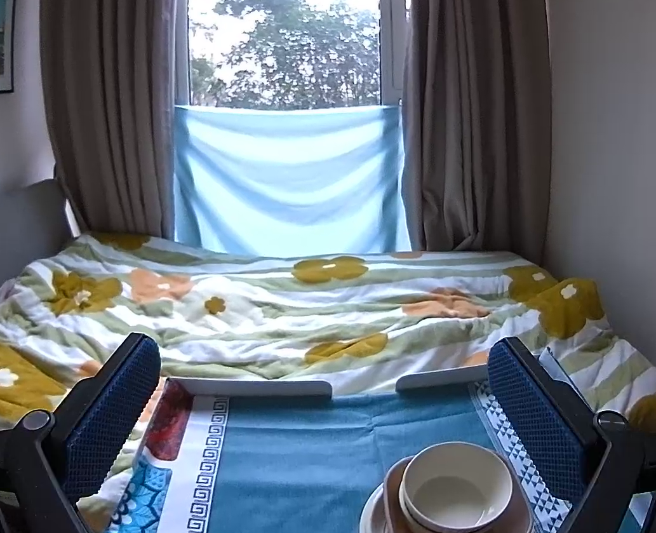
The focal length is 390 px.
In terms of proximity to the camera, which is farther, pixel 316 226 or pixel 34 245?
pixel 316 226

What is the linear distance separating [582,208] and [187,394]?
57.85 inches

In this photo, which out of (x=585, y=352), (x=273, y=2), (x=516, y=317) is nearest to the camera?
(x=585, y=352)

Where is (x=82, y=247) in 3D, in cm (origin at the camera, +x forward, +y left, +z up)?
(134.4, 97.7, 5.3)

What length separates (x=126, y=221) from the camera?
156.1 cm

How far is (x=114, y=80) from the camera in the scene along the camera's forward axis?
4.224 feet

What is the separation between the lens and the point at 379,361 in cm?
92.8

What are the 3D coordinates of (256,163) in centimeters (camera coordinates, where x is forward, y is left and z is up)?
(165.7, 31.3, 44.8)

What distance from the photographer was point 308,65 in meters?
1.535

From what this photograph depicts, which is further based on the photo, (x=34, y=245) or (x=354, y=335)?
(x=34, y=245)

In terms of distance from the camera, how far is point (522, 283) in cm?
126.9

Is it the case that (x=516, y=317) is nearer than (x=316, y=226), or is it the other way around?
(x=516, y=317)

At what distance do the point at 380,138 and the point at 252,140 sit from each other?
1.855 ft

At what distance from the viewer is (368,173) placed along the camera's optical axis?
1.713 meters

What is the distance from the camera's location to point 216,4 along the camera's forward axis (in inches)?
54.47

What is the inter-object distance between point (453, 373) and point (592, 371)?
1.812 feet

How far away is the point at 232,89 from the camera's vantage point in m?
1.549

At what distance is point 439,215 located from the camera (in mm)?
1659

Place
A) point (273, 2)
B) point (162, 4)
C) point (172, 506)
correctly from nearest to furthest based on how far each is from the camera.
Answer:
point (172, 506), point (162, 4), point (273, 2)

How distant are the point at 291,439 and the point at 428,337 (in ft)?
1.795

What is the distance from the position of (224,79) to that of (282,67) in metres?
0.263

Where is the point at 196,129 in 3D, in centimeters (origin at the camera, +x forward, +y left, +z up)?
(157.2, 57.8, 59.1)

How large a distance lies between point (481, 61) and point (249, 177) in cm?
111.4
